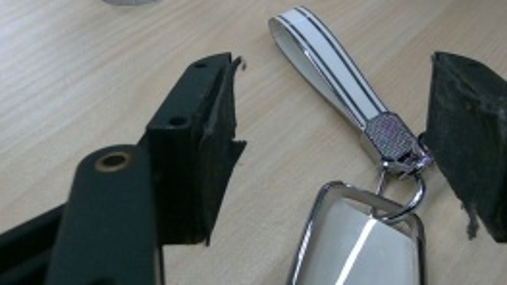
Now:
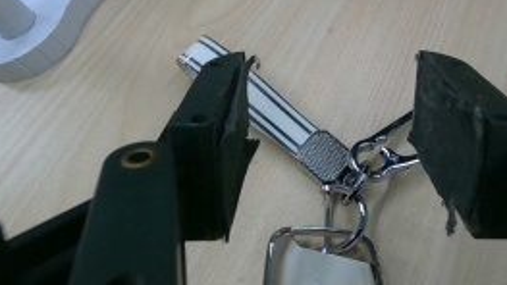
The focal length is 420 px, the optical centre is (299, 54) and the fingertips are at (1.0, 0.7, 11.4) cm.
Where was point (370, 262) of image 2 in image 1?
[416, 237]
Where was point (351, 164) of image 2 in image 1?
[416, 148]
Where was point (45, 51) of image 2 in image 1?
out of view
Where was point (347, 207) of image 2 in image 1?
[405, 182]
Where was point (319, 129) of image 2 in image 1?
[388, 111]
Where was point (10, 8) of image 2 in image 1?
out of view
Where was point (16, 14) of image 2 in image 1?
out of view
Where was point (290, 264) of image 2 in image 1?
[334, 217]
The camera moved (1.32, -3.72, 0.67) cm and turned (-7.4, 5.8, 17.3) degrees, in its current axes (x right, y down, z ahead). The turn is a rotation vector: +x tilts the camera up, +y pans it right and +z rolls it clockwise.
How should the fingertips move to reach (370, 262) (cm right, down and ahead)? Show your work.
Match in image 1: (416, 237)
Lens distortion: small
With the camera's turn undone = (416, 237) rotated by (7.4, -5.8, -17.3) degrees = (406, 139)
Parallax in y = 139 - 262 = -123 px
Pixels from centre = 139 - 54 = 85 px
Depth = (focal length × move down - pixels from centre × move ahead) / parallax = (420 × (-3.72) - 85 × 0.67) / (-123) = (-1562.4 - 56.95) / (-123) = -1619.35 / (-123) = 13.2 cm
Right of the camera = (x - centre x) × depth / focal length = (370 - 299) × 13.2 / 420 = 2.2 cm
Down from the camera = (y - centre y) × depth / focal length = (262 - 54) × 13.2 / 420 = 6.5 cm
Offset = (right, down, depth) - fingertips = (2.2, 6.5, 13.2) - (1.0, 0.7, 11.4) = (1.2, 5.8, 1.8) cm
Is that point where the fingertips would close? no
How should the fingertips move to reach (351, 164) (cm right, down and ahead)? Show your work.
Match in image 1: (416, 148)
Lens distortion: small
With the camera's turn undone = (416, 148) rotated by (7.4, -5.8, -17.3) degrees = (384, 60)
Parallax in y = 60 - 164 = -104 px
Pixels from centre = 60 - 54 = 6 px
Depth = (focal length × move down - pixels from centre × move ahead) / parallax = (420 × (-3.72) - 6 × 0.67) / (-104) = (-1562.4 - 4.02) / (-104) = -1566.42 / (-104) = 15.1 cm
Right of the camera = (x - centre x) × depth / focal length = (351 - 299) × 15.1 / 420 = 1.9 cm
Down from the camera = (y - centre y) × depth / focal length = (164 - 54) × 15.1 / 420 = 4.0 cm
Offset = (right, down, depth) - fingertips = (1.9, 4.0, 15.1) - (1.0, 0.7, 11.4) = (0.9, 3.3, 3.7) cm
Is that point where the fingertips would close? no
